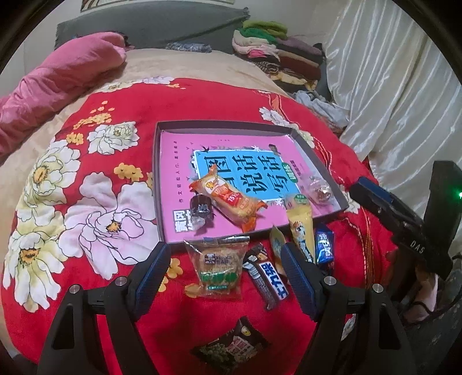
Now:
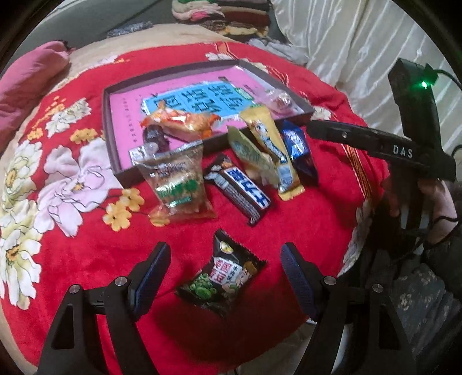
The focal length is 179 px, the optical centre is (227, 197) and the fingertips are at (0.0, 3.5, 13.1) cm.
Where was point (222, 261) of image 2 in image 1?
[239, 339]
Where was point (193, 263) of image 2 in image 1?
[213, 332]
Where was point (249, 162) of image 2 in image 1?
[281, 260]
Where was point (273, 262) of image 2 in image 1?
[275, 342]
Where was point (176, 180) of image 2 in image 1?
[219, 269]
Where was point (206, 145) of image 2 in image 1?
[250, 239]
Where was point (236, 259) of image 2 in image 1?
[251, 341]
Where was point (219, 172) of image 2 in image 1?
[254, 263]
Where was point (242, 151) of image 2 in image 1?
[280, 250]
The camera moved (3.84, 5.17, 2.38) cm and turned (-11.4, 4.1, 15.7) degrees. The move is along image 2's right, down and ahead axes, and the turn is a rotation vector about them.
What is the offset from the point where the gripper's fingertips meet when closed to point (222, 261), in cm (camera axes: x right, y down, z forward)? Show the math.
In image 1: (239, 339)
Lens distortion: too large to triangulate
Estimated depth ≈ 13.2 cm
Right of the camera ≈ -0.4 cm
Down from the camera ≈ 4.9 cm
Offset = (right, down, depth) − fingertips = (-0.4, 4.9, 13.2) − (0.0, 3.5, 13.1) = (-0.4, 1.4, 0.1) cm
Would the fingertips close on that exact spot? maybe
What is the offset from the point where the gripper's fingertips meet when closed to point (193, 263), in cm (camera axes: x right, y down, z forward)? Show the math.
In image 1: (213, 332)
Lens distortion: too large to triangulate
Estimated depth ≈ 14.6 cm
Right of the camera ≈ -3.0 cm
Down from the camera ≈ 5.7 cm
Offset = (right, down, depth) − fingertips = (-3.0, 5.7, 14.6) − (0.0, 3.5, 13.1) = (-3.0, 2.2, 1.5) cm
Would the fingertips close on that exact spot? no
